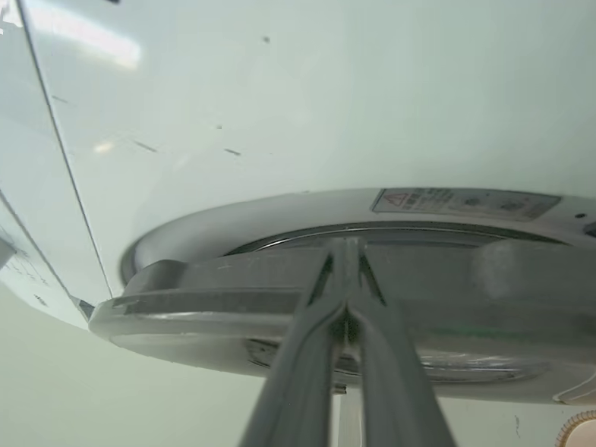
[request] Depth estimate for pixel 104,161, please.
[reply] 0.171 m
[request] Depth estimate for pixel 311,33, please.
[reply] 0.106 m
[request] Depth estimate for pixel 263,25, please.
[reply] 0.106 m
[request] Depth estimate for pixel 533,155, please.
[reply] 0.130 m
